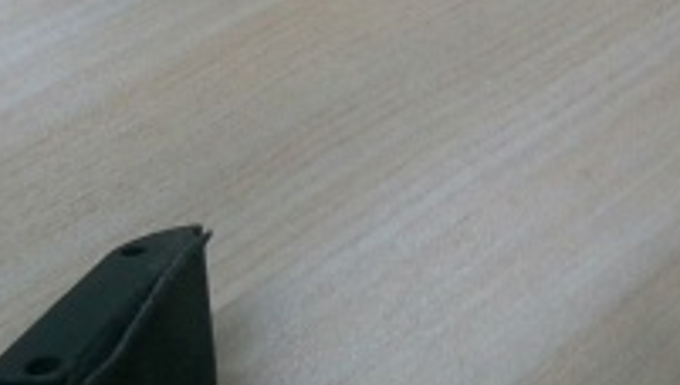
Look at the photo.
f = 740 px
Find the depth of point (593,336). 10.7cm
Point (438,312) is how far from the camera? 10.9cm
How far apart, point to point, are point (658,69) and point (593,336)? 5.6cm
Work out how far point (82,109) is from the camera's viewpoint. 13.0cm
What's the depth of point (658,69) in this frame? 13.2cm
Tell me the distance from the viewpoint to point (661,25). 13.7cm
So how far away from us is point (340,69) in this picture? 13.4cm
